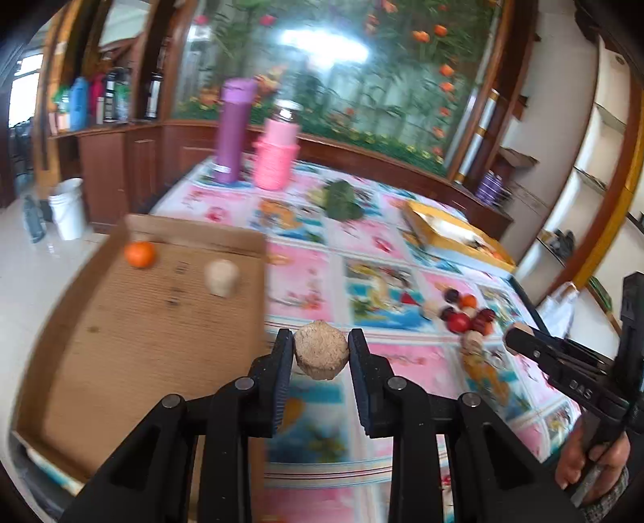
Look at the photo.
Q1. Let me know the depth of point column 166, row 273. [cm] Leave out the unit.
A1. 24.7

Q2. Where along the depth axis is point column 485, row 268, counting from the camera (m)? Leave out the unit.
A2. 0.481

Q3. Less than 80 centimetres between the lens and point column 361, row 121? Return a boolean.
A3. false

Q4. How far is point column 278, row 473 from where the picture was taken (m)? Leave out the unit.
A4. 0.137

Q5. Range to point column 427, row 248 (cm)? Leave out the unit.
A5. 45.2

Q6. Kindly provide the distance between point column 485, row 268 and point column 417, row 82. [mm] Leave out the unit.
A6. 1254

